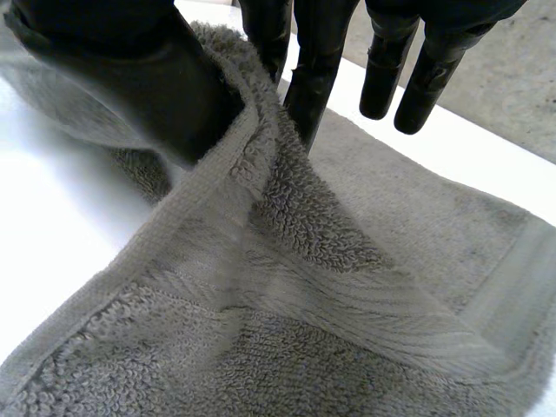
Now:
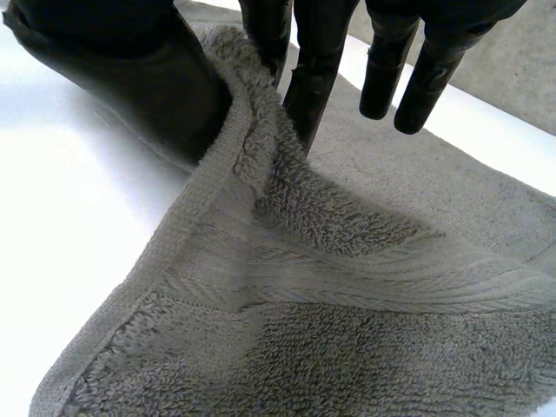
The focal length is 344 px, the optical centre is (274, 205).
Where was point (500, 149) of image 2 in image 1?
[466, 160]
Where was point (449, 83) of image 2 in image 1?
hidden
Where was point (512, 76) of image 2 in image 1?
[477, 89]
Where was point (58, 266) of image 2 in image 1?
[22, 289]
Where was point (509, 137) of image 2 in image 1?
[475, 148]
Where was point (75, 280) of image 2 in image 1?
[38, 302]
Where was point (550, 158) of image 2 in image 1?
[513, 167]
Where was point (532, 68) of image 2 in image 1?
[495, 81]
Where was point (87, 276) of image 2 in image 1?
[51, 298]
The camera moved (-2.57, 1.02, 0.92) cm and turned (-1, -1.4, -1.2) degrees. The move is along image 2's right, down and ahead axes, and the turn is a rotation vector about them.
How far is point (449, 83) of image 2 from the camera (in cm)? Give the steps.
Match in image 1: hidden, so can't triangulate
Depth by eye ≈ 62.3 cm
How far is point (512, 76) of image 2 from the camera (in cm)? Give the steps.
Match in image 1: (477, 89)
Lens distortion: small
Corrected for the turn = (477, 89) rotated by (1, 1.4, 1.2) degrees = (492, 85)
Parallax in x = 492 − 512 = -20 px
Pixels from centre = 492 − 274 = 218 px
Depth = (focal length × move right − pixels from centre × move ahead) / parallax = (344 × (-2.57) − 218 × 0.92) / (-20) = (-884.08 − 200.56) / (-20) = -1084.64 / (-20) = 54.2 cm
